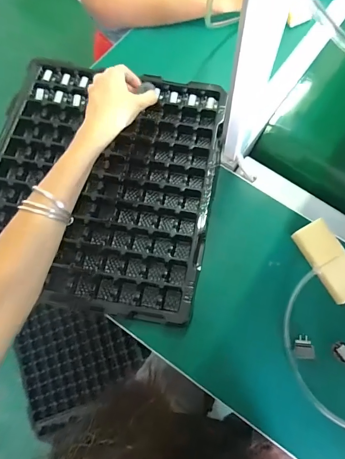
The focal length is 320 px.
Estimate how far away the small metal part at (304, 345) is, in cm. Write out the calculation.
Endpoints: (304, 334), (304, 360)
Physical span ≈ 3.5 cm
Apparent span = 360 - 334 = 26 px
Depth = focal length · physical span / apparent span = 320 · 3.5 / 26 = 43.1 cm
